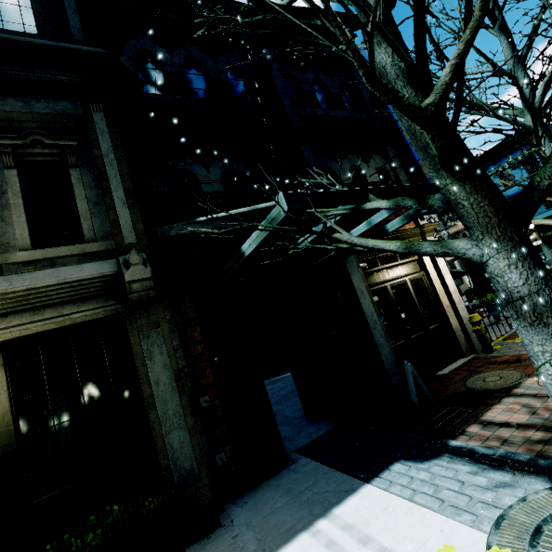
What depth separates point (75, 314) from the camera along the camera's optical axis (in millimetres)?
3729

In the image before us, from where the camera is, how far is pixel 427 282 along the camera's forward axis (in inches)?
309

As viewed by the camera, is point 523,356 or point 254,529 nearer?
point 254,529

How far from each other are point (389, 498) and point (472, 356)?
18.0 feet

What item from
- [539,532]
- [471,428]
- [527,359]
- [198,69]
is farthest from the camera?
[198,69]

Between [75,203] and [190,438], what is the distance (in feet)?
12.3

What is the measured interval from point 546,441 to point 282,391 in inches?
318

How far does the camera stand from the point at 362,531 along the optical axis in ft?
9.56

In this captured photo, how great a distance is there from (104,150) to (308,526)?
227 inches

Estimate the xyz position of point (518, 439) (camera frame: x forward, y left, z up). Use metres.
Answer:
(3.61, -2.91, -1.96)

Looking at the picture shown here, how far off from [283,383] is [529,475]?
9.83 metres

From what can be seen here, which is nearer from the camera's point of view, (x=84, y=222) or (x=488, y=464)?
(x=488, y=464)

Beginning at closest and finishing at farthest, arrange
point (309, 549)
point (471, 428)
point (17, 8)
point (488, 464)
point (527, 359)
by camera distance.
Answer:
point (309, 549), point (488, 464), point (471, 428), point (17, 8), point (527, 359)

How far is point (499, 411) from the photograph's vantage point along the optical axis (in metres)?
4.39

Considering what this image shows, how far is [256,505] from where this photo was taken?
3979mm

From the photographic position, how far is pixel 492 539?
2.36m

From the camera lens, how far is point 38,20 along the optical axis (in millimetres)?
4968

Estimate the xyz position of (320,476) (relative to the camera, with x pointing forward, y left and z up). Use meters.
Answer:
(4.17, -0.62, -2.82)

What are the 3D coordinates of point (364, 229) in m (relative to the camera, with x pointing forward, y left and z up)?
(4.39, -1.30, 0.69)

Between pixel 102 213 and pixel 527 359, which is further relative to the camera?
pixel 527 359

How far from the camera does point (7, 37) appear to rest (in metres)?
4.25

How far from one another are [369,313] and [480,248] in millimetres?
4324

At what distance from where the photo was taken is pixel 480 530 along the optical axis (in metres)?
2.50
